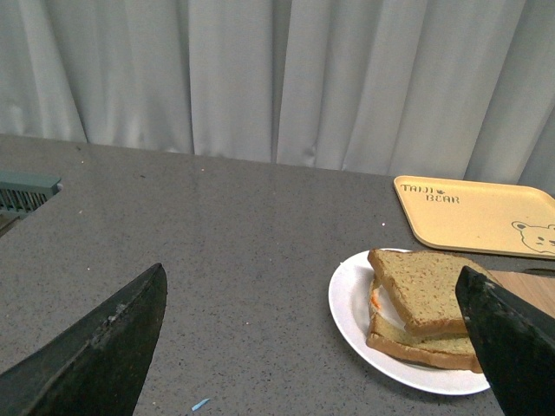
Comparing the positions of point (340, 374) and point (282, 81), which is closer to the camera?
point (340, 374)

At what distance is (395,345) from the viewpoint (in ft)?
1.126

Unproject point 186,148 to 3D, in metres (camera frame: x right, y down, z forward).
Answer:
(-0.201, -0.143, 0.765)

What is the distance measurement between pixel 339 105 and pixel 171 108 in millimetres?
342

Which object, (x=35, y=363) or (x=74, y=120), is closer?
(x=35, y=363)

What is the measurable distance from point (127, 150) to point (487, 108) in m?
0.742

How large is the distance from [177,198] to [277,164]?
24.2 centimetres

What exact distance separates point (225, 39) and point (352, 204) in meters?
0.372

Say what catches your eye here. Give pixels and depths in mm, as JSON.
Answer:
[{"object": "plate", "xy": [351, 303], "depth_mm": 408}, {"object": "grey-green grille", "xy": [26, 193], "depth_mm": 625}]

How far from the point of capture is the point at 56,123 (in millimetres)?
758

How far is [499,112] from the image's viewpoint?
2.106 ft

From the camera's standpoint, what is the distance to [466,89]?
2.000 ft

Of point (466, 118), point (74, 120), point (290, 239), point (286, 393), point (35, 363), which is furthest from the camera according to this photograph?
point (74, 120)

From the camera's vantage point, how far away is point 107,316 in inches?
2.90

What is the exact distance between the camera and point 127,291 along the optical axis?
0.271 ft

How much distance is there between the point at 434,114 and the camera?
2.107 ft

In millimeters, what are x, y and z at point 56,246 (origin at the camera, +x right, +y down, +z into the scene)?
(-310, 47, 483)

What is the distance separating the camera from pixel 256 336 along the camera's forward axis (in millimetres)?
378
